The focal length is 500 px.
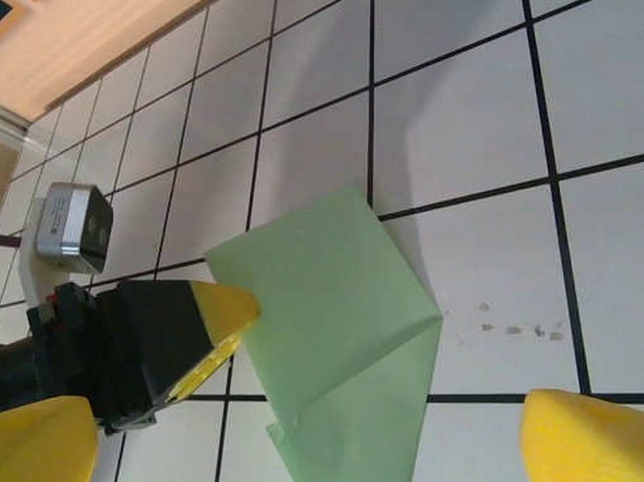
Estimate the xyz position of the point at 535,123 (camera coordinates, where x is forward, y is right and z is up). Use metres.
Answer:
(0.256, 0.108, 0.060)

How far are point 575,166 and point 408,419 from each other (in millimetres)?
143

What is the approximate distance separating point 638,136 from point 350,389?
0.18 meters

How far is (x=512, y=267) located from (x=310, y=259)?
12.0cm

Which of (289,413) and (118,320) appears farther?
(289,413)

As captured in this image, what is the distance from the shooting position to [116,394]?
8.67 inches

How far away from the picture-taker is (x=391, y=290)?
26.9 cm

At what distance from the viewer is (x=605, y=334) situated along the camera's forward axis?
0.21m

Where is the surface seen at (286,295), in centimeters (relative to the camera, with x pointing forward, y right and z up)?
(30.5, -2.2, -3.4)

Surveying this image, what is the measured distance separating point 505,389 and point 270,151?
9.17 inches

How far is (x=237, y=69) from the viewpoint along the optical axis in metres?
0.44

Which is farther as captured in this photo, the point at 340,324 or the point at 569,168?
the point at 340,324

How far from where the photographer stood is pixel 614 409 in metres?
0.08

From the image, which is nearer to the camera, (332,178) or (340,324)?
(340,324)

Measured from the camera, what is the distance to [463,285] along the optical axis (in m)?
0.25

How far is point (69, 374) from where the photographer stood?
7.97 inches

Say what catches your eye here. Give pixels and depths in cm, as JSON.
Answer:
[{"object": "paper", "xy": [363, 333], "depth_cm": 26.9}]

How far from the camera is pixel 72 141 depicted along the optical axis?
0.61m
